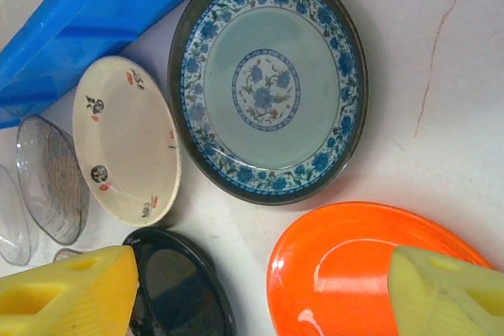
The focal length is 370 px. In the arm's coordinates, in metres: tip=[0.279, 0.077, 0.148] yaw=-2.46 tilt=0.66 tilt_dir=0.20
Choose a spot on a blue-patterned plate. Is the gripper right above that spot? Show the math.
Blue-patterned plate: pixel (269, 84)
Spot straight below the gripper: (401, 157)
Offset right in the image ≈ -0.085 m
Offset up in the image ≈ 0.037 m
Image right, in the arm's axes = (cos(yaw), sin(yaw)) = (cos(-2.46), sin(-2.46)) = (-0.777, -0.630)
Image up, in the arm's axes = (-sin(yaw), cos(yaw)) = (0.630, -0.777)
Move = offset right * image right + offset up * image up = -0.085 * (-0.777, -0.630) + 0.037 * (0.630, -0.777) = (0.089, 0.025) m
New position = tip + move = (0.279, 0.077) + (0.089, 0.025) = (0.368, 0.102) m
Distance to move = sqrt(0.089^2 + 0.025^2) = 0.092 m
Lined up (within 0.02 m)? 0.092 >= 0.02, so no
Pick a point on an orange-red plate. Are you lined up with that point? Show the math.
Orange-red plate: pixel (329, 306)
Spot straight below the gripper: (401, 157)
Offset right in the image ≈ -0.037 m
Offset up in the image ≈ -0.105 m
Image right, in the arm's axes = (cos(yaw), sin(yaw)) = (cos(-2.46), sin(-2.46)) = (-0.777, -0.630)
Image up, in the arm's axes = (-sin(yaw), cos(yaw)) = (0.630, -0.777)
Move = offset right * image right + offset up * image up = -0.037 * (-0.777, -0.630) + (-0.105) * (0.630, -0.777) = (-0.037, 0.105) m
New position = tip + move = (0.279, 0.077) + (-0.037, 0.105) = (0.242, 0.182) m
Distance to move = sqrt((-0.037)^2 + 0.105^2) = 0.111 m
Lined up (within 0.02 m)? 0.111 >= 0.02, so no
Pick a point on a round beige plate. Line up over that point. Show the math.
Round beige plate: pixel (124, 131)
Spot straight below the gripper: (401, 157)
Offset right in the image ≈ -0.246 m
Offset up in the image ≈ -0.011 m, ignoring height (the point only appears above the landing spot because of the viewpoint)
Image right, in the arm's axes = (cos(yaw), sin(yaw)) = (cos(-2.46), sin(-2.46)) = (-0.777, -0.630)
Image up, in the arm's axes = (-sin(yaw), cos(yaw)) = (0.630, -0.777)
Move = offset right * image right + offset up * image up = -0.246 * (-0.777, -0.630) + (-0.011) * (0.630, -0.777) = (0.184, 0.164) m
New position = tip + move = (0.279, 0.077) + (0.184, 0.164) = (0.463, 0.241) m
Distance to move = sqrt(0.184^2 + 0.164^2) = 0.246 m
Lined up to begin with (within 0.02 m)? 0.246 >= 0.02, so no
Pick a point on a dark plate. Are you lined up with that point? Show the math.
Dark plate: pixel (182, 318)
Spot straight below the gripper: (401, 157)
Offset right in the image ≈ -0.172 m
Offset up in the image ≈ -0.171 m
Image right, in the arm's axes = (cos(yaw), sin(yaw)) = (cos(-2.46), sin(-2.46)) = (-0.777, -0.630)
Image up, in the arm's axes = (-sin(yaw), cos(yaw)) = (0.630, -0.777)
Move = offset right * image right + offset up * image up = -0.172 * (-0.777, -0.630) + (-0.171) * (0.630, -0.777) = (0.026, 0.241) m
New position = tip + move = (0.279, 0.077) + (0.026, 0.241) = (0.305, 0.318) m
Distance to move = sqrt(0.026^2 + 0.241^2) = 0.242 m
Lined up (within 0.02 m)? 0.242 >= 0.02, so no
